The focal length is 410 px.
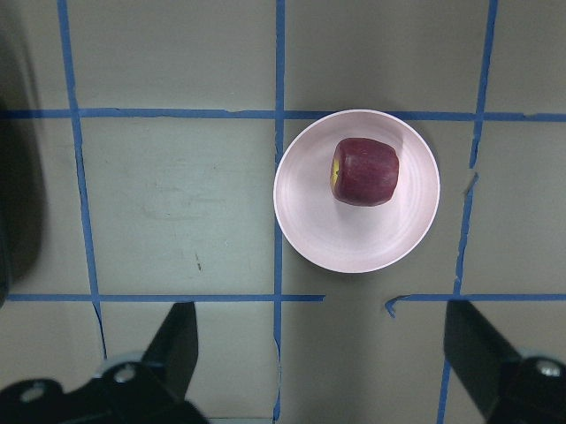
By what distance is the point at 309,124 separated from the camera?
0.495 m

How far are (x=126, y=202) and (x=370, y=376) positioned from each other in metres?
0.407

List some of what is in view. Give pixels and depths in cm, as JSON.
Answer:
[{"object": "plate", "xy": [354, 238], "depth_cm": 52.7}, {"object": "apple", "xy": [364, 171], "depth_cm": 43.0}]

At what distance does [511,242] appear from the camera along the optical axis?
54.0 centimetres

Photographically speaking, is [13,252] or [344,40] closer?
[344,40]

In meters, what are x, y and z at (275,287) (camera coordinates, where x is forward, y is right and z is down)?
(0.547, -0.020, 0.102)

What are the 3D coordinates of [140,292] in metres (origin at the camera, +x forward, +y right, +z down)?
(0.543, -0.197, 0.108)

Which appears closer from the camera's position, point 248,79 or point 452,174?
point 248,79

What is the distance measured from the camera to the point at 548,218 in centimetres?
53.3

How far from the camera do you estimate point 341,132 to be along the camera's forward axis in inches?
19.33

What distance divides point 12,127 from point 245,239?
1.001 feet

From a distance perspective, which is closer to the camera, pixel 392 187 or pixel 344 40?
pixel 392 187

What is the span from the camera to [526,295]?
1.840 feet

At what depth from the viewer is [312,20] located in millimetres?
467

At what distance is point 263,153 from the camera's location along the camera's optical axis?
1.648 feet

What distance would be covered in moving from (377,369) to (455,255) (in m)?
0.194

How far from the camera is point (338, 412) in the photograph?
0.599 meters

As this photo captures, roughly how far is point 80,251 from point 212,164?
0.205 m
